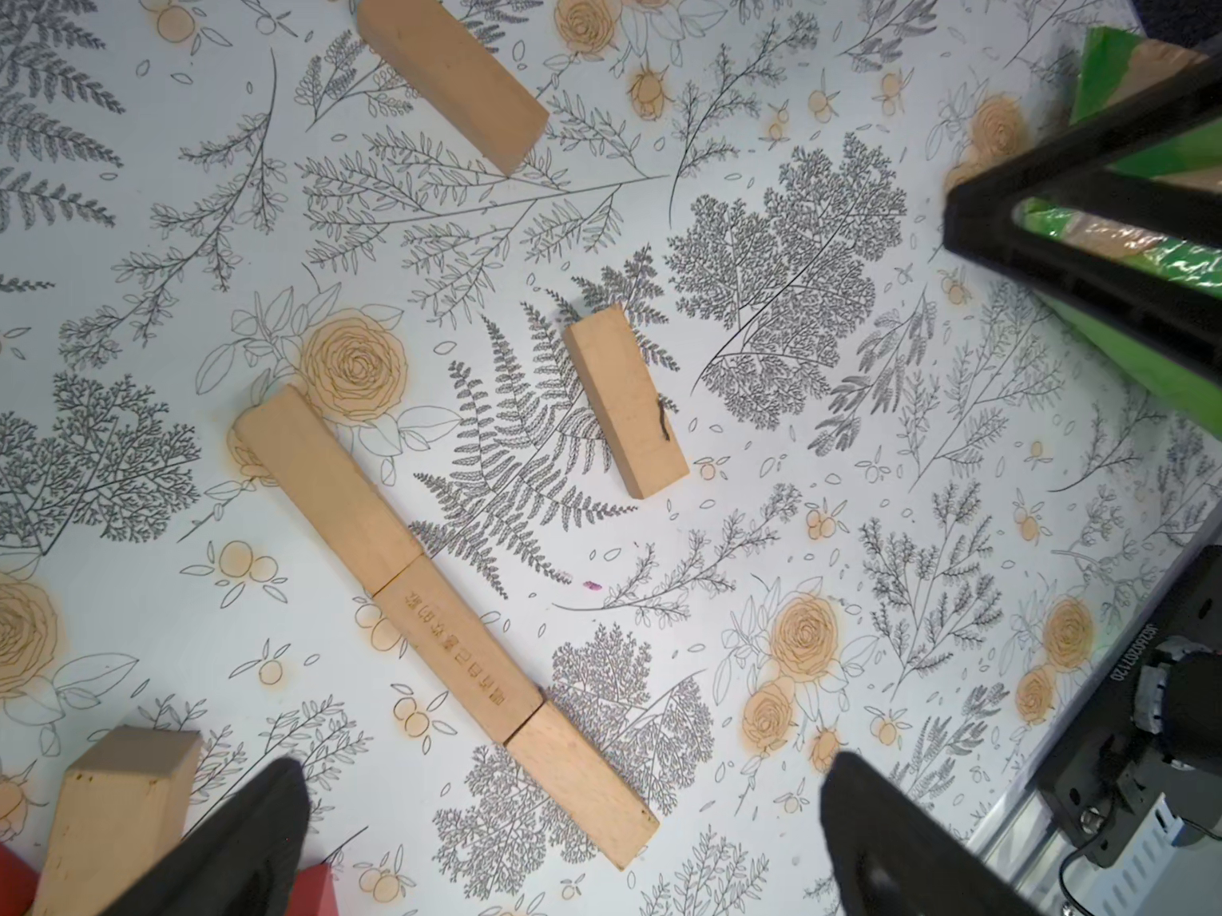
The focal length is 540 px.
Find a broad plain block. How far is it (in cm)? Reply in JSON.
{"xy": [551, 750], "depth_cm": 21.7}
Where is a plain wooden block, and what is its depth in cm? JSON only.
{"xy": [413, 31], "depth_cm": 20.4}
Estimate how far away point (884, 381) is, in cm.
27.8
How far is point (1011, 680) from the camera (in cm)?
30.0
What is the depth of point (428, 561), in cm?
20.6
